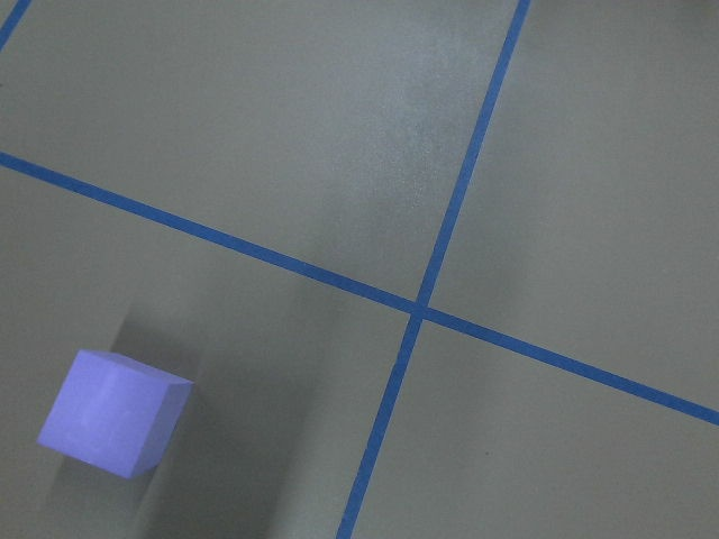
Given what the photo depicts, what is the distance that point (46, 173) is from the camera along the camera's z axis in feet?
1.330

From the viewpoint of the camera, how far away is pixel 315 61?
0.441m

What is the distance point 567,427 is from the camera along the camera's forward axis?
1.284ft

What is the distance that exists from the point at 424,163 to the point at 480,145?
51 millimetres

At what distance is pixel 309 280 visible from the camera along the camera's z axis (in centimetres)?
40.2

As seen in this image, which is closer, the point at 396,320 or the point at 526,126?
the point at 396,320

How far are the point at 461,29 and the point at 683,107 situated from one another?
208 millimetres

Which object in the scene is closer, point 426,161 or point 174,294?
point 174,294

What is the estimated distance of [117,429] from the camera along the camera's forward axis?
31.3 centimetres

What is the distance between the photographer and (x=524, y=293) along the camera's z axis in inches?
16.17

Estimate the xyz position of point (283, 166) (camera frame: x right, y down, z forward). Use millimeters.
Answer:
(-62, -82, 419)

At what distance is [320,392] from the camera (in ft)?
1.261

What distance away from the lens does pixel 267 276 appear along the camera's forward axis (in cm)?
40.0

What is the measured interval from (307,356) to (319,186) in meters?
0.135

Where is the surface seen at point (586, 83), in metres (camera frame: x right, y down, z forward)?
(0.199, -0.161, 0.454)

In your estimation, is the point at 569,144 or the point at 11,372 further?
the point at 569,144

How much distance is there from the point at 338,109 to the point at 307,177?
66 mm

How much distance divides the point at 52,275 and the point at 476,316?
0.325 m

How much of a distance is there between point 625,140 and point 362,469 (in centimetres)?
34.8

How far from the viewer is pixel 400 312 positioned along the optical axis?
401 millimetres

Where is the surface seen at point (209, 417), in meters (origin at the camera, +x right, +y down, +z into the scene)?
(-0.109, 0.109, 0.376)
